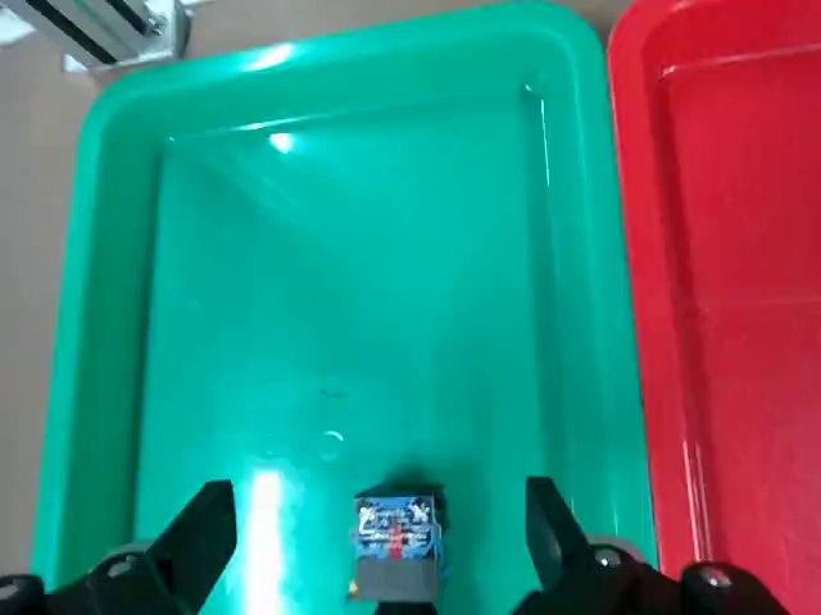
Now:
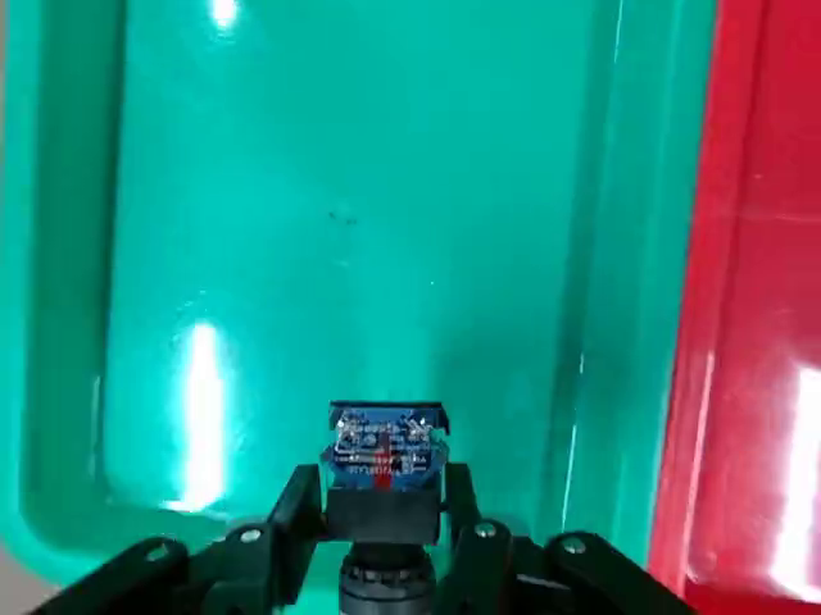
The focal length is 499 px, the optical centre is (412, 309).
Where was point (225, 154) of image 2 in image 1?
[229, 347]
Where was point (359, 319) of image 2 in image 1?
[354, 487]
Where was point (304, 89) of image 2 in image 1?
[291, 285]
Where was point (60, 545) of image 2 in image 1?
out of view
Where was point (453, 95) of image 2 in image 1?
[416, 274]
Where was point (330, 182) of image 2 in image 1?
[318, 361]
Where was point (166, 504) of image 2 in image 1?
out of view
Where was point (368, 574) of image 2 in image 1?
out of view
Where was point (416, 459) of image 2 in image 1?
moved
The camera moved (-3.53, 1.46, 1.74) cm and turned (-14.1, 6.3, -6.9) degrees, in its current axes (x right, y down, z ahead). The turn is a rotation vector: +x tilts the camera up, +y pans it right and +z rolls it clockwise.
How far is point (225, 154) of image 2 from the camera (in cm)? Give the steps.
Match in image 1: (229, 347)
Lens distortion: small
Without the rotation = (229, 347) rotated by (14.1, -6.3, 6.9) degrees = (164, 195)
Disparity in x = 164 − 225 = -61 px
Pixels from centre = 164 − 412 = -248 px
Depth = (focal length × move right − pixels from centre × move ahead) ÷ disparity = (499 × (-3.53) − (-248) × 1.74) ÷ (-61) = (-1761.47 − (-431.52)) ÷ (-61) = -1329.95 ÷ (-61) = 21.8 cm
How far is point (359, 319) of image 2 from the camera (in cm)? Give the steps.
Match in image 1: (354, 487)
Lens distortion: small
Without the rotation = (354, 487) rotated by (14.1, -6.3, 6.9) degrees = (289, 349)
Disparity in x = 289 − 359 = -70 px
Pixels from centre = 289 − 412 = -123 px
Depth = (focal length × move right − pixels from centre × move ahead) ÷ disparity = (499 × (-3.53) − (-123) × 1.74) ÷ (-70) = (-1761.47 − (-214.02)) ÷ (-70) = -1547.45 ÷ (-70) = 22.1 cm
